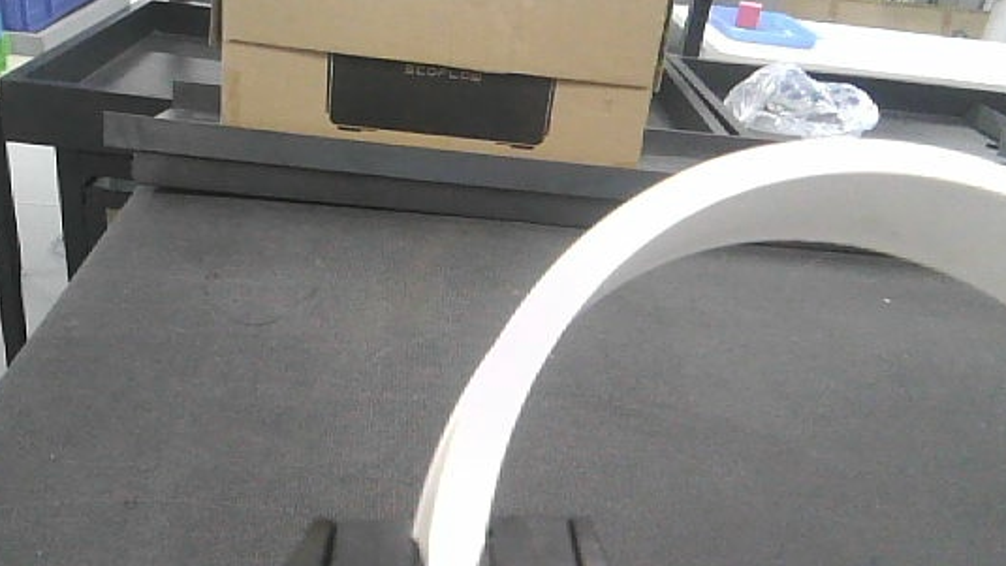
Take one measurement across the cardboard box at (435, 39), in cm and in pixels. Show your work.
Real size ≈ 46.1 cm
Edges: (222, 15), (658, 65)
Size in the image = √((658 − 222)² + (65 − 15)²) = 439 px
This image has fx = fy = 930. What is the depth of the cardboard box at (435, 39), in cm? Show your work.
Depth = focal length × real size / size in the image = 930 × 46.1 / 439 = 97.7 cm
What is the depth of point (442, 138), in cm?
103.1
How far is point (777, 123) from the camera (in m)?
1.76
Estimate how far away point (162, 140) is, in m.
1.00
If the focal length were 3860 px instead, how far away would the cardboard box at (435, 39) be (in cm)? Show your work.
Depth = focal length × real size / size in the image = 3860 × 46.1 / 439 = 405.3 cm
